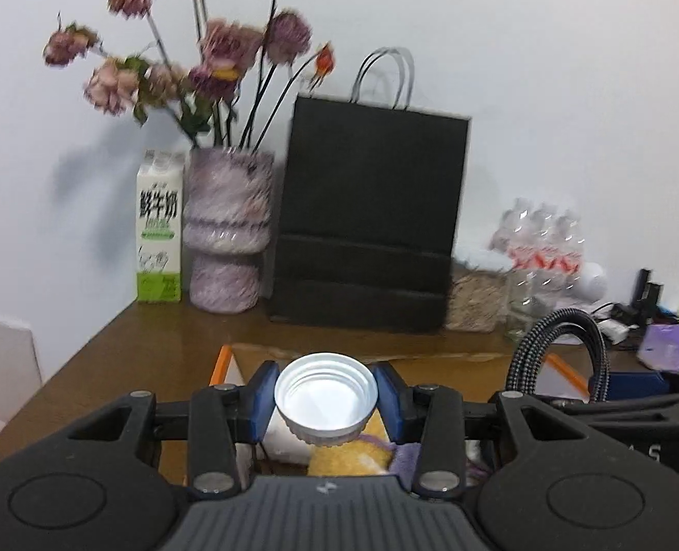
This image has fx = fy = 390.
> Could you estimate how far point (138, 80) is from the camera? Report lengths in centimeters. Tell me briefly.
38.5 centimeters from the camera.
> What's the distance to point (412, 182) from the camera position? Report lengths in centimeters. Tell me briefly.
Somewhere near 51.4 centimeters.
> does the camera sit more than 3 centimeters from point (443, 443)
yep
> Roughly how far is point (406, 89) from point (328, 35) in the actual scene? Report lengths in centimeters. Tell me briefly.
Estimated: 15.8 centimeters.
> What's the distance to point (328, 35) from the camera position? Report lengths in centimeters. Tell me briefly.
54.4 centimeters.
